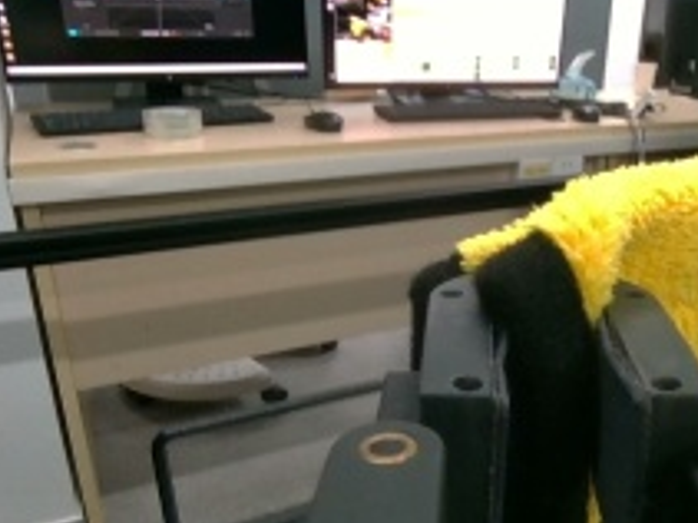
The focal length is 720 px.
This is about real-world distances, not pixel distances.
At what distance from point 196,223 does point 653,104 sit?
1292 millimetres

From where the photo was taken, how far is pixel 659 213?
9.8cm

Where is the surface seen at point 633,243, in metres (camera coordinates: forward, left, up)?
(0.098, -0.041, 0.003)

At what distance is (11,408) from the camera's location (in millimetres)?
1299

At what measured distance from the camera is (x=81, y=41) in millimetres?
1547

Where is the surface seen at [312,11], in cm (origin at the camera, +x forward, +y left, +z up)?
(167.6, 7.4, 56.1)

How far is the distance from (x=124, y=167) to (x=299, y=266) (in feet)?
1.231

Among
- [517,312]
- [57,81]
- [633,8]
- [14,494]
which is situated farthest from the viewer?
[633,8]

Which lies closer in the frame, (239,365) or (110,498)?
(110,498)

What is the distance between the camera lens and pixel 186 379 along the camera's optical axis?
71.75 inches

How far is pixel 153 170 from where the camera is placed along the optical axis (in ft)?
4.080

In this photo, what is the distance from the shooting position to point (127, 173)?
1.232 meters

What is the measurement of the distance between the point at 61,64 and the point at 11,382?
64.7 cm

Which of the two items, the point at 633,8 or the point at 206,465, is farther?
the point at 633,8

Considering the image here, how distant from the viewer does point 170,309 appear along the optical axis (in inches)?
54.60

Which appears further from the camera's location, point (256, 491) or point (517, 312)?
point (256, 491)

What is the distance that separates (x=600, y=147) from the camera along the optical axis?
1.575 metres

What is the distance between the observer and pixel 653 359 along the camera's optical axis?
7.5 cm

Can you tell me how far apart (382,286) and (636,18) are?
155.0cm

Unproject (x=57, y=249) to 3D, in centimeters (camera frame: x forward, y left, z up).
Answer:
(94.6, 35.0, 1.2)

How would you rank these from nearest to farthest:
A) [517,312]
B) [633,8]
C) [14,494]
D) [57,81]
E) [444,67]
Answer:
[517,312], [14,494], [57,81], [444,67], [633,8]

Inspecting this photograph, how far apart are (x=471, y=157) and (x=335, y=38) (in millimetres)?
455

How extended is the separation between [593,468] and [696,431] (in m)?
0.020
